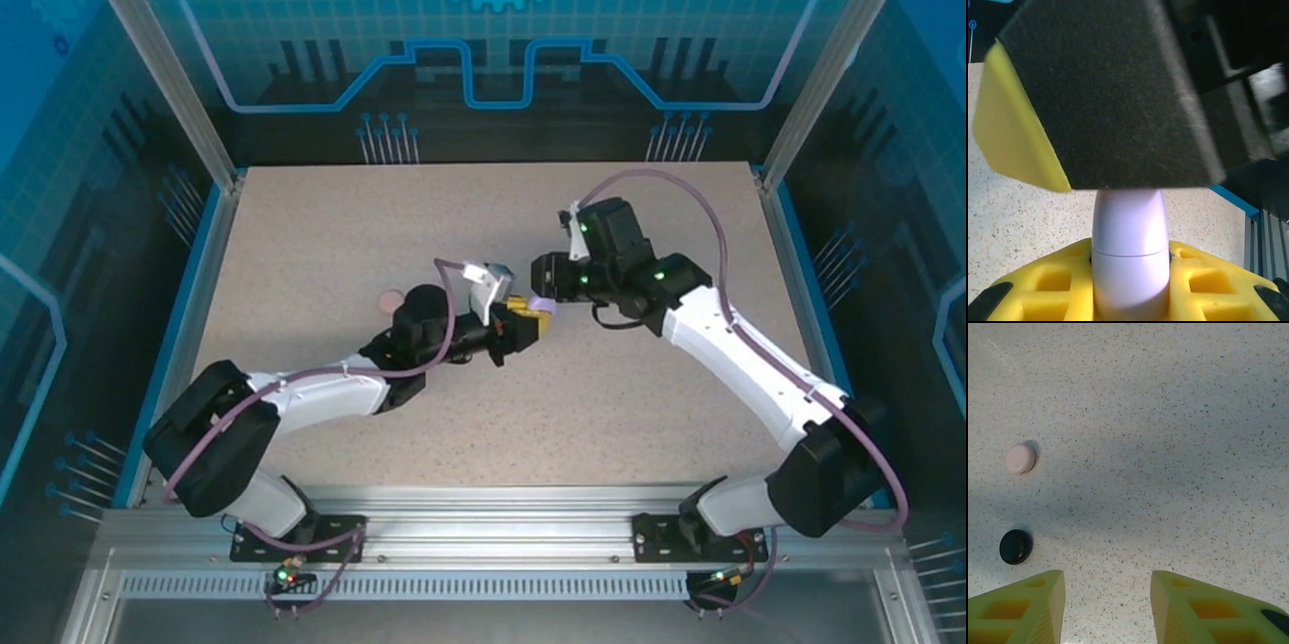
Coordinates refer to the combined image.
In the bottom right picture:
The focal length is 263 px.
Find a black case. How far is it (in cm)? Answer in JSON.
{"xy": [1015, 546], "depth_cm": 36.0}
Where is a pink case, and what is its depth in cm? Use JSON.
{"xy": [1020, 458], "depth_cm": 39.7}
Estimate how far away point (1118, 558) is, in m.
0.318
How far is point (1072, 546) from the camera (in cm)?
34.7
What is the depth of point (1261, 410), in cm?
29.7
